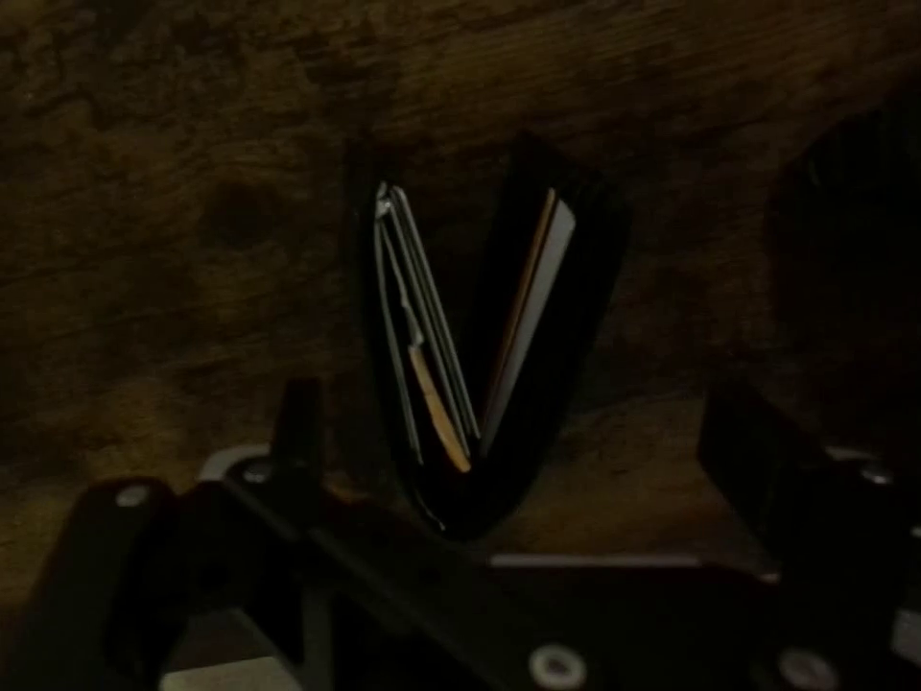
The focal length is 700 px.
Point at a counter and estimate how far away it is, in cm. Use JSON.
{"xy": [6, 239], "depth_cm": 27.9}
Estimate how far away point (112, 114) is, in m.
0.256
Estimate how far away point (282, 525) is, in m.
0.101
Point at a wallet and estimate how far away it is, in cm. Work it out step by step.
Pixel: (558, 356)
Opposite edges: (363, 294), (581, 367)
Apparent size = √((581 - 363)² + (367 - 294)²) = 230 px
True size ≈ 6.3 cm
Distance from the camera = focal length × true size / apparent size = 700 × 6.3 / 230 = 19.2 cm
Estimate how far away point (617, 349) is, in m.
0.282
